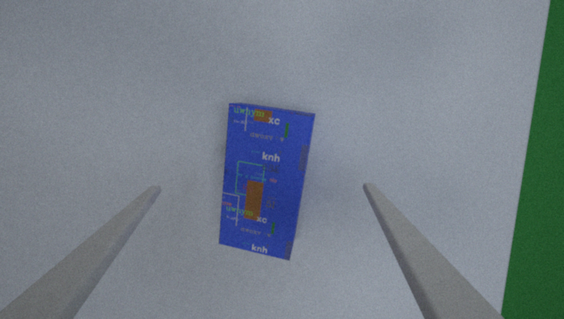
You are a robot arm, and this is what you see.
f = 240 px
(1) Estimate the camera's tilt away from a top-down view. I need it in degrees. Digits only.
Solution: 17
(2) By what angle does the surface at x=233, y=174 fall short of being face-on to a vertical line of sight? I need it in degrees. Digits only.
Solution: 0
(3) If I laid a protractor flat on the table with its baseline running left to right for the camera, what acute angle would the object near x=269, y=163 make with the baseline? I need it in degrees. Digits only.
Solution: 82
